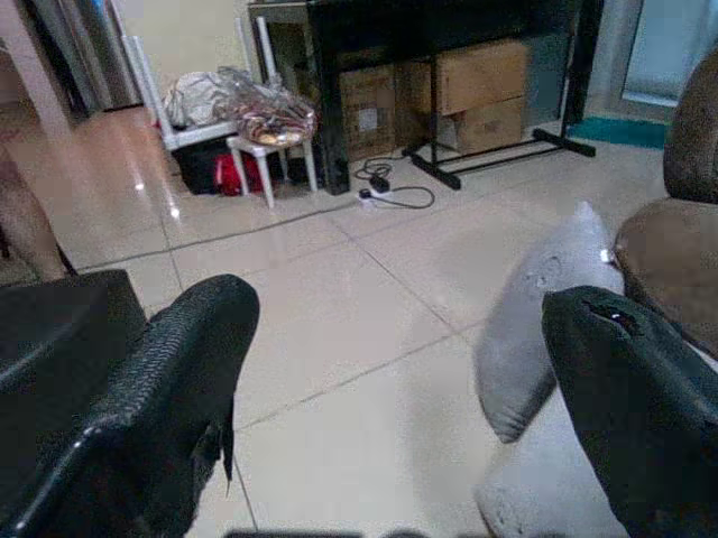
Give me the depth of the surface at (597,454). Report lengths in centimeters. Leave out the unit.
8.0
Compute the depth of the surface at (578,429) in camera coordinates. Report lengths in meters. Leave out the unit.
0.087
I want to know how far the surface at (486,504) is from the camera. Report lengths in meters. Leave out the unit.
0.705
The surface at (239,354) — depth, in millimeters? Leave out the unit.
90
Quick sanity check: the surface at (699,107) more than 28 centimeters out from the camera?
yep
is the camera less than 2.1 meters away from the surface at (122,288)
yep
